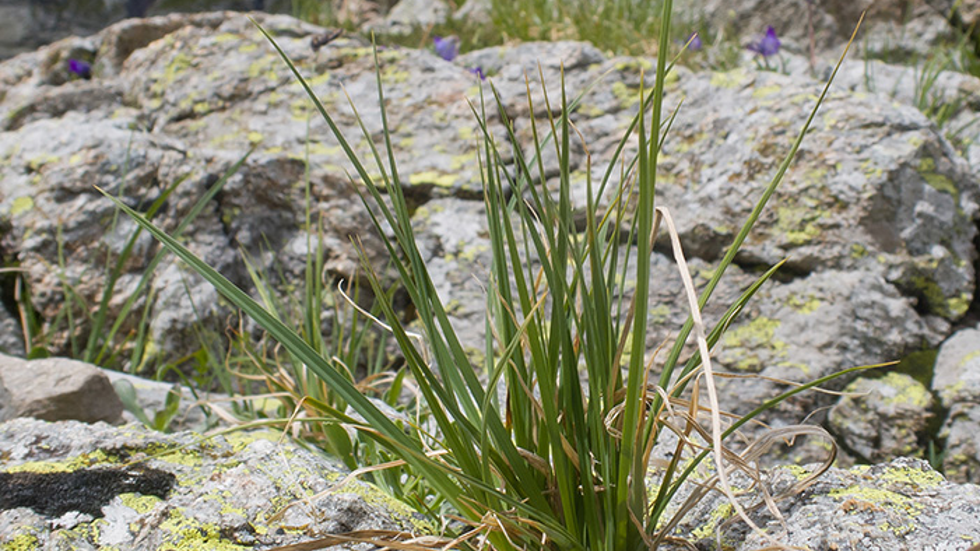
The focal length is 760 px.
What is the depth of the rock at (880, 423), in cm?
235.7
